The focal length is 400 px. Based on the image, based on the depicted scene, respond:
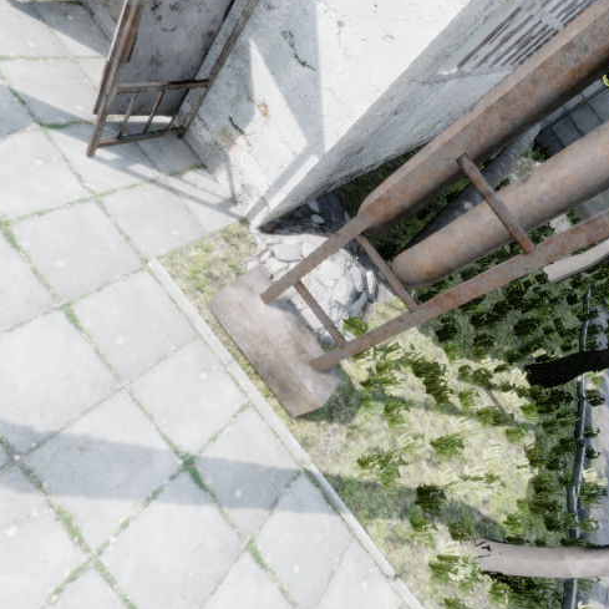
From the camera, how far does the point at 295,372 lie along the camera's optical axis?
15.0ft

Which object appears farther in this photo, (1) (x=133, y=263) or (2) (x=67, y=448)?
(1) (x=133, y=263)

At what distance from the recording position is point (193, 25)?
4.49m

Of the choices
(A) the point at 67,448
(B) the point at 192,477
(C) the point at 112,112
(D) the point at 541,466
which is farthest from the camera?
(D) the point at 541,466

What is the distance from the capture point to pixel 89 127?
4950 millimetres

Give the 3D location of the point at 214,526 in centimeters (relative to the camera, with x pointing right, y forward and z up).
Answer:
(-87, 401, -214)

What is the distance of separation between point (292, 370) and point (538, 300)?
333 inches

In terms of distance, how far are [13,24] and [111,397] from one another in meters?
4.90

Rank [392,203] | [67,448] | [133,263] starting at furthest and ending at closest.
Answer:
[133,263] > [67,448] > [392,203]

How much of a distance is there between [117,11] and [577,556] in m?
9.91

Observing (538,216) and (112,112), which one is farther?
(112,112)

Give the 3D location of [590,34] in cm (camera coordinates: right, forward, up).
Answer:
(161, 214, 152)

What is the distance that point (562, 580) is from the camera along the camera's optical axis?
22.6ft

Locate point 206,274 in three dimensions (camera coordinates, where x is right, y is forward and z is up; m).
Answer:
(-1.26, 5.11, 0.40)

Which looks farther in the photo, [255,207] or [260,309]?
[255,207]

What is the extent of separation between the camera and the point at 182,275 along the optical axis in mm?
4899

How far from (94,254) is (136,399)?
5.39 ft

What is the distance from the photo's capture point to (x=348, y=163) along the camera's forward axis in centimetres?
628

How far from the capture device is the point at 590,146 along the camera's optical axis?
3.72 metres

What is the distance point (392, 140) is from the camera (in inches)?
282

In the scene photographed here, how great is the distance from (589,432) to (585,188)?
8.14m

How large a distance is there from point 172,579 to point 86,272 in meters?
3.04

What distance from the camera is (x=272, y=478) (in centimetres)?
455
